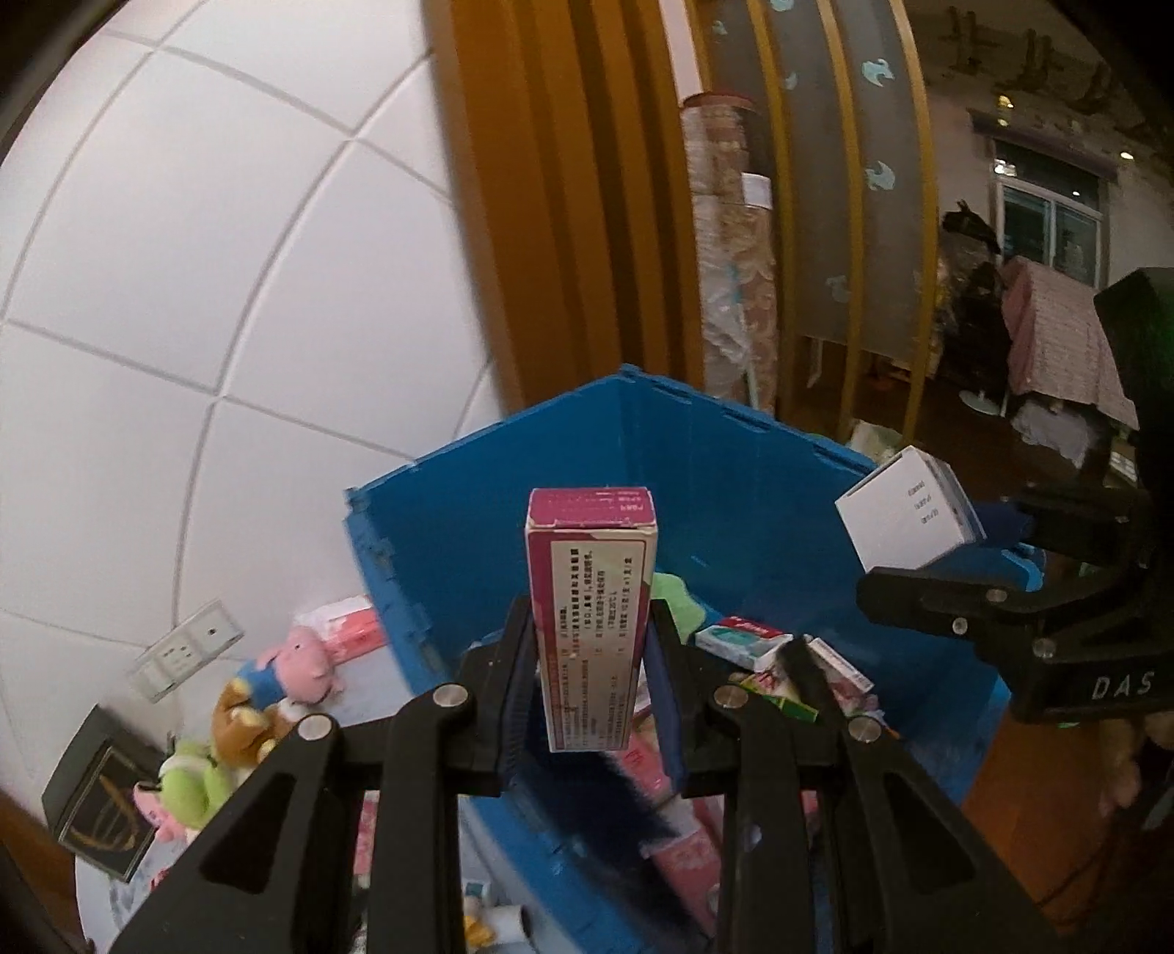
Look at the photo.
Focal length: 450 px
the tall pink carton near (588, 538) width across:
28 millimeters
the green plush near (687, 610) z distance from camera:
615 millimeters
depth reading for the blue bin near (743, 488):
502 millimeters
